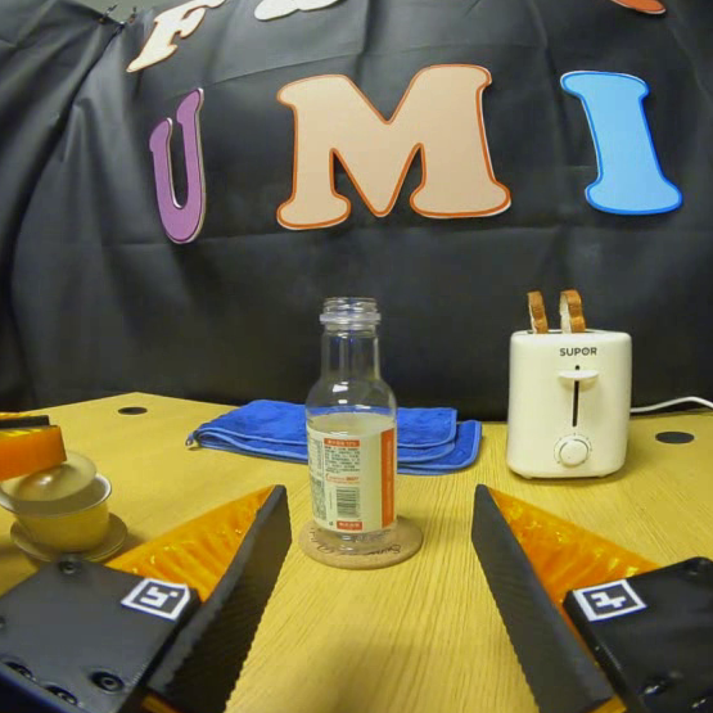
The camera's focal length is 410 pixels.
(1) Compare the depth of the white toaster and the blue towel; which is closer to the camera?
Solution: the white toaster
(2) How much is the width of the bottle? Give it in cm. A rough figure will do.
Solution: 6 cm
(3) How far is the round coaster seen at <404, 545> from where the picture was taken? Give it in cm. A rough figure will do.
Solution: 26 cm
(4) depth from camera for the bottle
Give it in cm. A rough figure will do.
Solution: 24 cm
